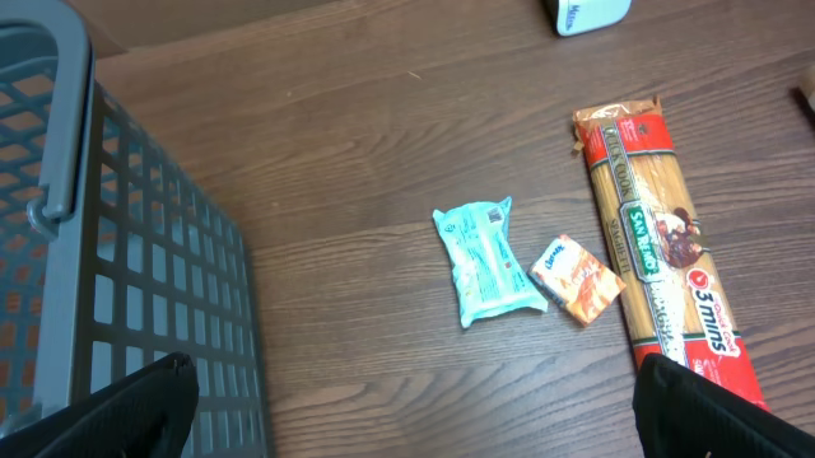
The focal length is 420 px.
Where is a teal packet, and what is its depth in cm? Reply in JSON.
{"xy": [497, 290], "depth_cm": 39.1}
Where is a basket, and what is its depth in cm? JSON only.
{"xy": [125, 269], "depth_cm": 23.8}
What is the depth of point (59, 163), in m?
0.198
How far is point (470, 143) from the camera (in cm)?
48.8
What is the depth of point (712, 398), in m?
0.070
